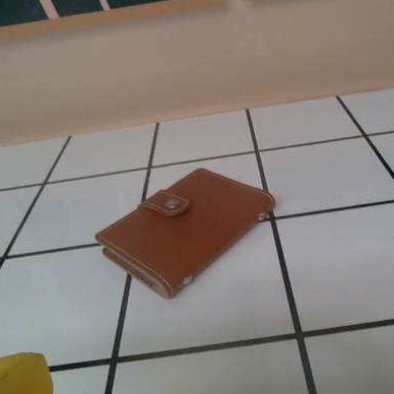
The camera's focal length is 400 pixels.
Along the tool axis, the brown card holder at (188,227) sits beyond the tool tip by 172 millimetres.
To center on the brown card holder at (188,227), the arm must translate left.
